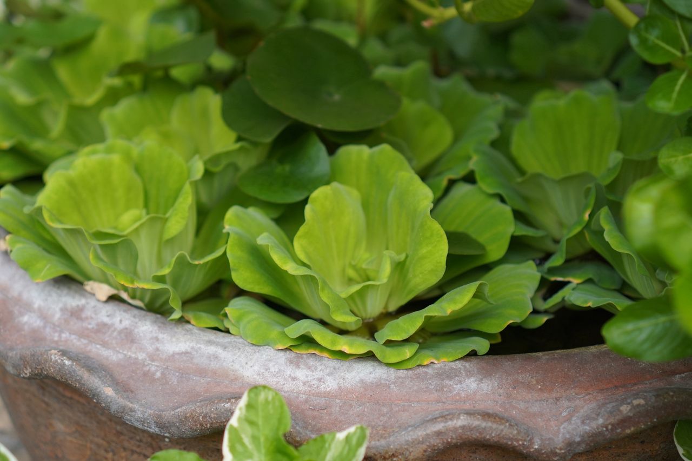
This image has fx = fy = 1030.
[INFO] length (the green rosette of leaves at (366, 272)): 13.9 centimeters
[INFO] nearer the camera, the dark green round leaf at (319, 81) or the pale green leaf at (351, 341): the pale green leaf
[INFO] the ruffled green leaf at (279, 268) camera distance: 47.4 centimeters
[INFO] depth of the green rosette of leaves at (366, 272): 48.2 centimeters
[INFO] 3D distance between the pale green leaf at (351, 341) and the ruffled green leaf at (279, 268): 6.1 centimeters
